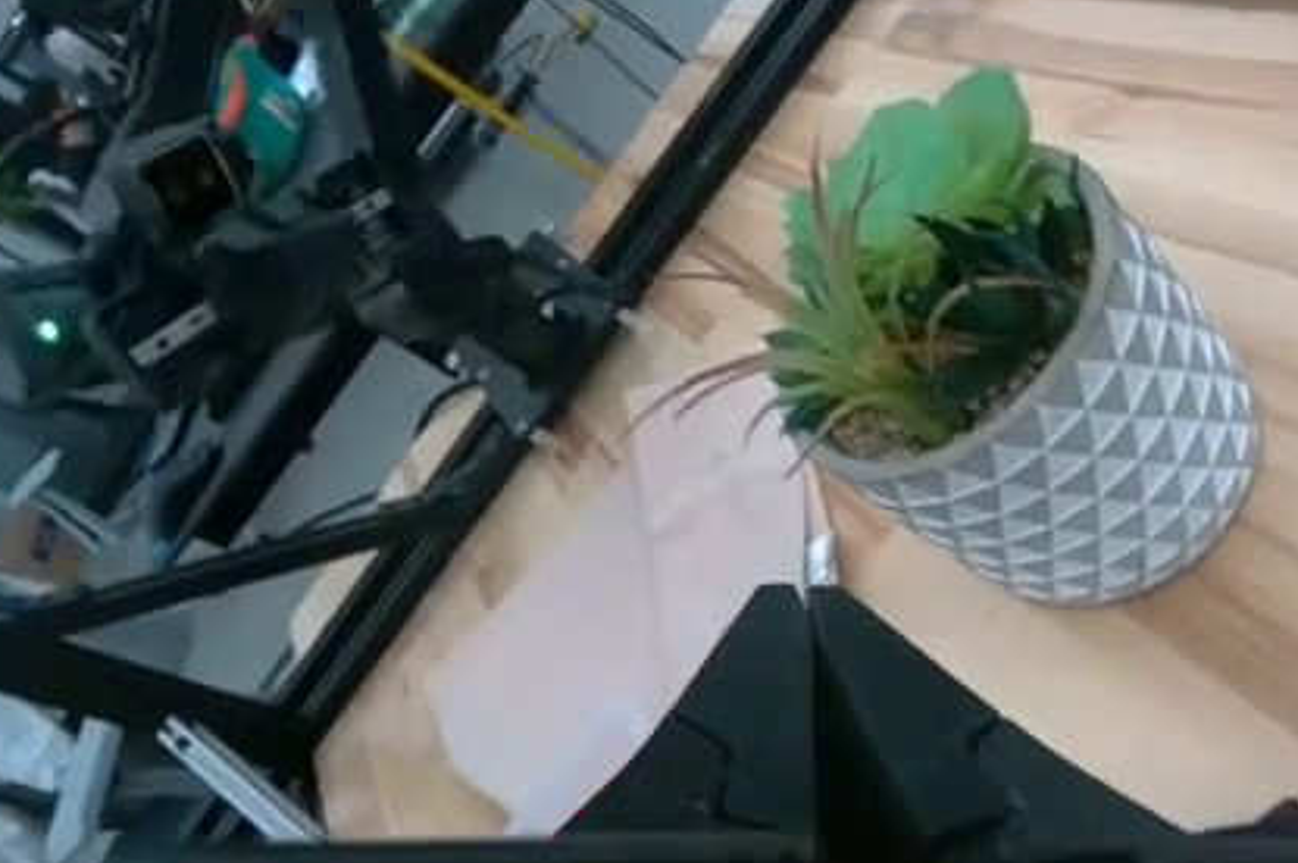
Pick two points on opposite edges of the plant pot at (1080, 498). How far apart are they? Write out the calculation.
Real size ≈ 11.3 cm
Opposite edges: (958, 555), (1197, 304)
Apparent size = √((1197 − 958)² + (555 − 304)²) = 347 px
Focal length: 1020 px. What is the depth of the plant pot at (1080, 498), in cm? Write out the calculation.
Depth = focal length × real size ÷ apparent size = 1020 × 11.3 ÷ 347 = 33.2 cm
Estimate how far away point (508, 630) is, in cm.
65.2
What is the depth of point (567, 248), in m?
0.831
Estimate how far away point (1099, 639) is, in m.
0.379
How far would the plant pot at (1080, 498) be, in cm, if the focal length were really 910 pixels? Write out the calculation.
Depth = focal length × real size ÷ apparent size = 910 × 11.3 ÷ 347 = 29.6 cm
